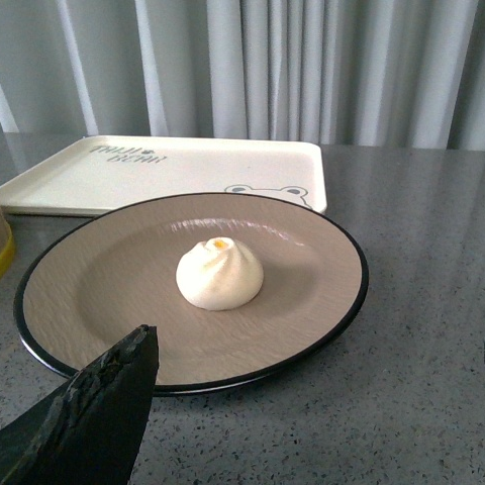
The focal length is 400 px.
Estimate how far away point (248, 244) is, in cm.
34.1
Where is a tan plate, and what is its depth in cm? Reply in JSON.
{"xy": [103, 282], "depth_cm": 27.9}
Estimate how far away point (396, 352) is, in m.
0.269
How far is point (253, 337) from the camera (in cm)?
24.1
